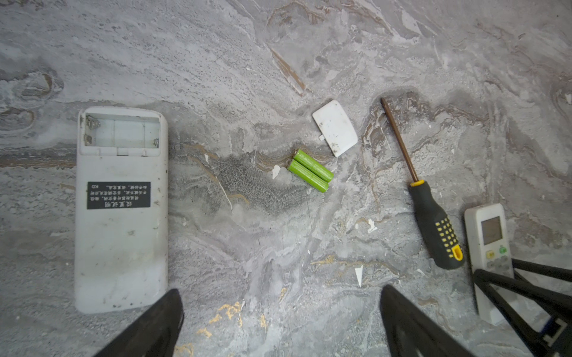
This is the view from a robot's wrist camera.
Operator: To point my fingers straight at the white battery cover near column 336, row 131, up or down in my image?
Options: up | down
Robot: up
Operator: How much further along its pointing direction must the tool tip go to reach the level of the white battery cover near column 336, row 131?
Options: 0.143 m | 0.293 m
Robot: 0.143 m
Operator: What is the lateral distance, with direction, from the gripper tips to the white battery cover near column 336, row 131?
Options: right: 0.060 m | left: 0.060 m
Robot: right: 0.060 m
